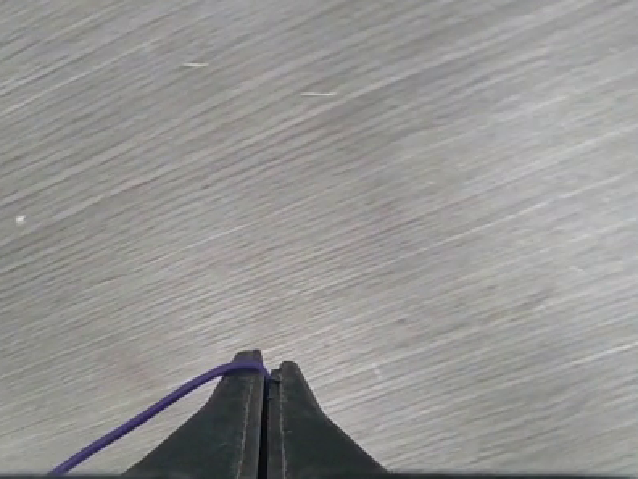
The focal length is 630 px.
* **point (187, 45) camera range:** 23.9 cm
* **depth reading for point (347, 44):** 23.9 cm
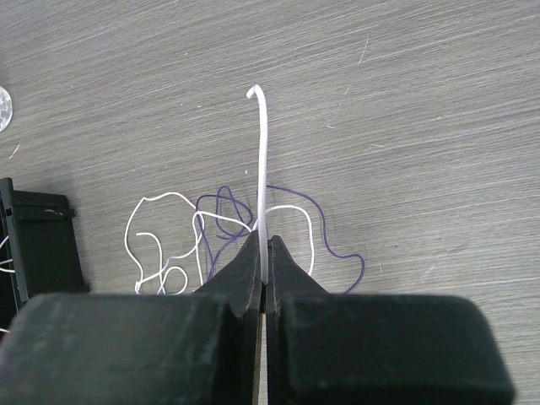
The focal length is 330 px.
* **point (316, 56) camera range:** 33.0 cm
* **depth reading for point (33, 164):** 40.4 cm
